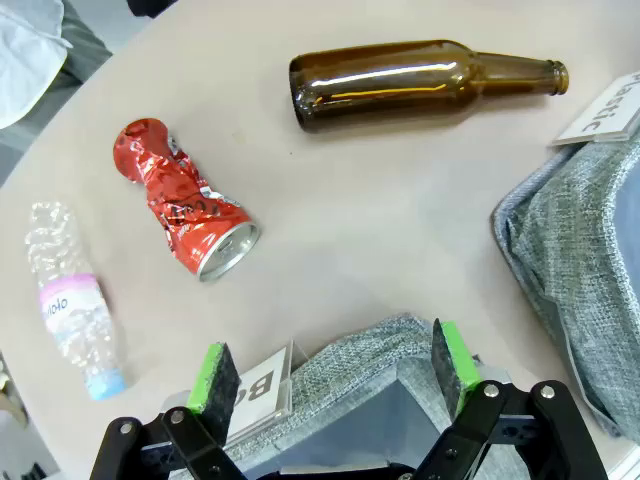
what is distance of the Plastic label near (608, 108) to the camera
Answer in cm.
I'd estimate 19.6 centimeters.

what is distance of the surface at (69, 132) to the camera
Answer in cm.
I'd estimate 29.3 centimeters.

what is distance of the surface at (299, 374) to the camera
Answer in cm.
I'd estimate 19.7 centimeters.

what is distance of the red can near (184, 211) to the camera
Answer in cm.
I'd estimate 21.5 centimeters.

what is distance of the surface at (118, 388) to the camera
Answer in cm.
I'd estimate 24.0 centimeters.

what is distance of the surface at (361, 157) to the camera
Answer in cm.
I'd estimate 24.9 centimeters.

